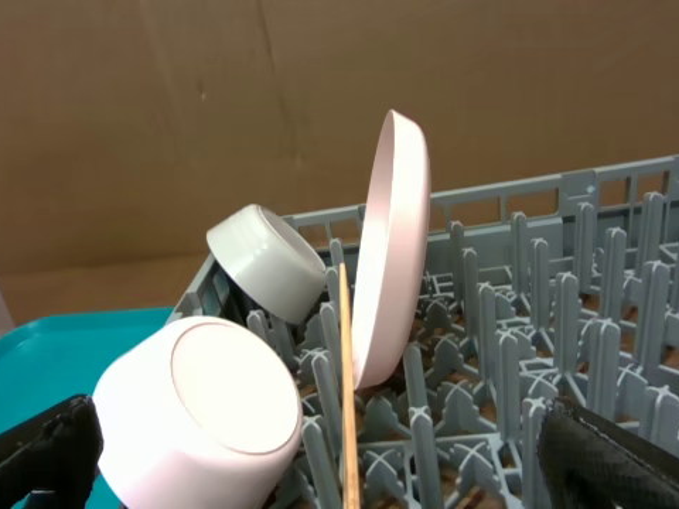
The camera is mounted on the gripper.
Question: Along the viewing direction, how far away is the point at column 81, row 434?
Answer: 0.086 meters.

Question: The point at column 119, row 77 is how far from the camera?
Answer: 0.589 meters.

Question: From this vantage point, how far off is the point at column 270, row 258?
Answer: 0.363 meters.

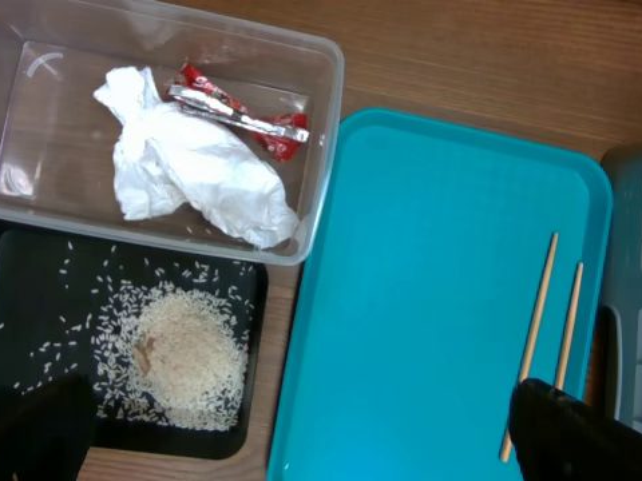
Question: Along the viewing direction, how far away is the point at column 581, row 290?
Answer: 0.465 meters.

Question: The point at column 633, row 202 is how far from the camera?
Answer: 0.437 meters.

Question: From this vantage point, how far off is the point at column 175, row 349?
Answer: 0.411 meters.

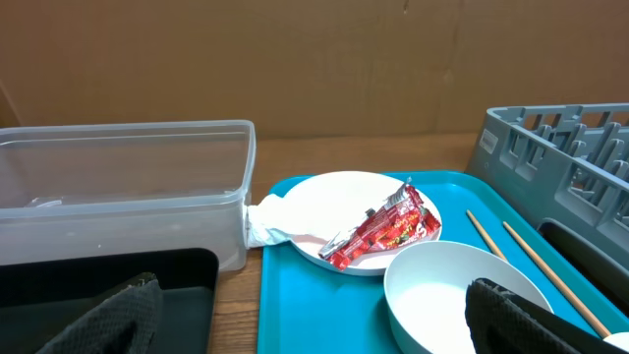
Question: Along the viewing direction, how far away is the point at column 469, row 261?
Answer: 0.283 meters.

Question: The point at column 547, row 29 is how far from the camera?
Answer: 0.569 meters.

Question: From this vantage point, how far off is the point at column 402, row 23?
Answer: 0.538 meters.

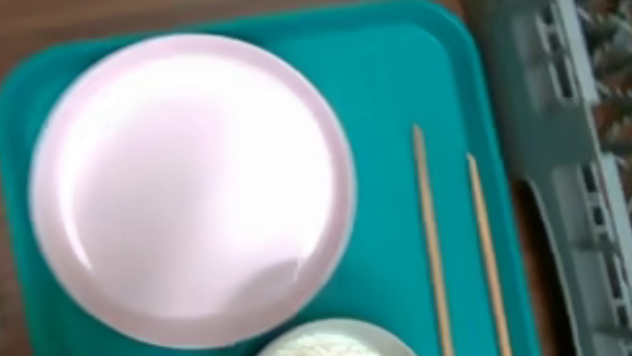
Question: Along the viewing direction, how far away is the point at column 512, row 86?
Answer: 0.394 meters.

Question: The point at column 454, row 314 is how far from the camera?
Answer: 0.417 meters.

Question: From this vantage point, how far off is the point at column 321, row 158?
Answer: 0.404 meters.

